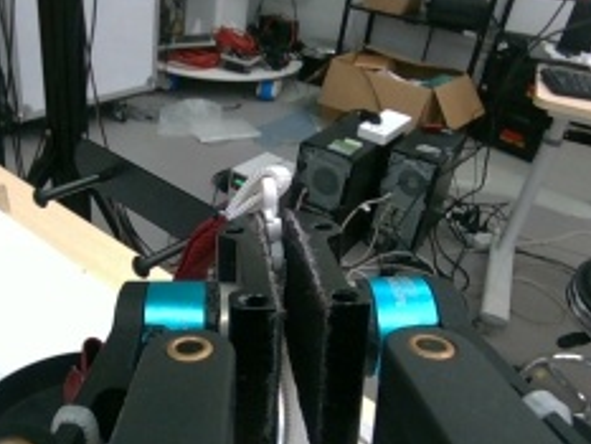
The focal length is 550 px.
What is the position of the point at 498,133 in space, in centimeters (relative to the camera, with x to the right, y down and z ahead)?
(92.8, -41.0, 273.1)

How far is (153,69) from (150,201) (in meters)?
2.40

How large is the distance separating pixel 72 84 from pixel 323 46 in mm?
2206

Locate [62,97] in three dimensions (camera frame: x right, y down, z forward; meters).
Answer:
(-0.565, -0.303, 1.280)

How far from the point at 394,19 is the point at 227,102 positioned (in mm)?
963

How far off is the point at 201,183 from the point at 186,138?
15.57 inches

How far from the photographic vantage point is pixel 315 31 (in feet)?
10.84

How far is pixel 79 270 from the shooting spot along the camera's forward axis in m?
0.47

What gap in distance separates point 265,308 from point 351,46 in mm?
3319

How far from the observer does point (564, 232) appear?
2.14m

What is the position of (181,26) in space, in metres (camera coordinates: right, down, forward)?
(-0.619, -1.053, 2.947)

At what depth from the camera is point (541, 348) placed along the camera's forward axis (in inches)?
60.42

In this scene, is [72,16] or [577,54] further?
[577,54]

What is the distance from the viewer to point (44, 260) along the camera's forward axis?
0.48 metres

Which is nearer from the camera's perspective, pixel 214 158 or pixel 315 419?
pixel 315 419

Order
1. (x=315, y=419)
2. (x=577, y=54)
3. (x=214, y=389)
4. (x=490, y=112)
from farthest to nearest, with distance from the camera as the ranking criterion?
(x=490, y=112) → (x=577, y=54) → (x=315, y=419) → (x=214, y=389)

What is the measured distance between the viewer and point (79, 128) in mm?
1342

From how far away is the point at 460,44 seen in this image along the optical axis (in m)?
2.88

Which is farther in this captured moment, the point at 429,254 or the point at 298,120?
the point at 298,120

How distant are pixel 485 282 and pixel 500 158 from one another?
3.905 ft

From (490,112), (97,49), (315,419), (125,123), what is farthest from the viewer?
(490,112)

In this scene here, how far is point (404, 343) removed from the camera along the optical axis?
0.234ft

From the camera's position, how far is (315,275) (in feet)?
0.28
